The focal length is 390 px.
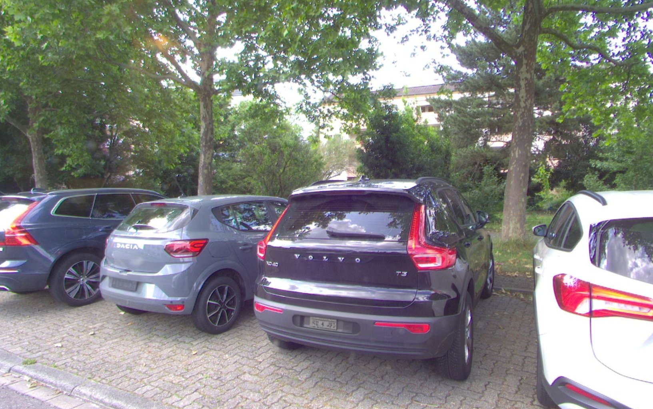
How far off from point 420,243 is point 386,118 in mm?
12969

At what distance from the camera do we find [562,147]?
2751 cm

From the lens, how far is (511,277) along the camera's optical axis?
21.5 feet

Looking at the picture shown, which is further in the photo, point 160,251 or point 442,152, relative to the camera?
point 442,152

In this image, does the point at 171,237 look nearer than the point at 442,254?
No

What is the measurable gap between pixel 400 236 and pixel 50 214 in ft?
16.6

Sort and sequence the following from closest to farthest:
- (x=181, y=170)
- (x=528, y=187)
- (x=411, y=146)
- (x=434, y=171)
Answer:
(x=528, y=187)
(x=411, y=146)
(x=434, y=171)
(x=181, y=170)

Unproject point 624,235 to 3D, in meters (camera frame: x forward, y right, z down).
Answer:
(2.04, 1.56, 0.15)

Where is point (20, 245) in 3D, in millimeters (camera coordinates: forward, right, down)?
(5171, -3964, 508)

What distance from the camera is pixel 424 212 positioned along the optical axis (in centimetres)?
303

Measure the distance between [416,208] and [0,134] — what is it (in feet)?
114

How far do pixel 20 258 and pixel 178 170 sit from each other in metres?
29.3

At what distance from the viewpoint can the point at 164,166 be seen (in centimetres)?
2854

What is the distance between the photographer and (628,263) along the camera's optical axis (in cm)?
202

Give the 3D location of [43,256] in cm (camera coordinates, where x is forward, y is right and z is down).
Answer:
(532, -379, 66)

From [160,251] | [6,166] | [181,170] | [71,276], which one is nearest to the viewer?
[160,251]

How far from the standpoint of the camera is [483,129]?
75.0 feet

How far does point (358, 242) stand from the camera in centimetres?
281

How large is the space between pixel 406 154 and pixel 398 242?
13.6 metres

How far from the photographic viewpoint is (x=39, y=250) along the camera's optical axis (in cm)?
528

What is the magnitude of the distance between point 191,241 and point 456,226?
261 centimetres

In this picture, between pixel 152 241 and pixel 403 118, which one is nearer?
pixel 152 241

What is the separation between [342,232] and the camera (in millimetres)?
2886
